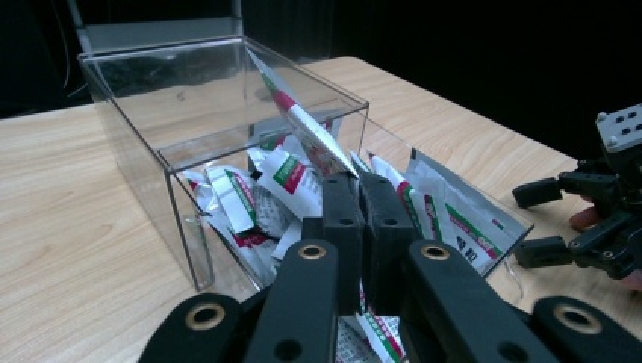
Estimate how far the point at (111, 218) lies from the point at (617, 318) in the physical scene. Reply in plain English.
Straight line: 41.6 cm.
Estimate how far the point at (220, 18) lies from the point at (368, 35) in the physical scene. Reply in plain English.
Straight line: 82.5 cm.
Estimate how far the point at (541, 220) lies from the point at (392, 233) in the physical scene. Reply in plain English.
Straight line: 33.4 cm.
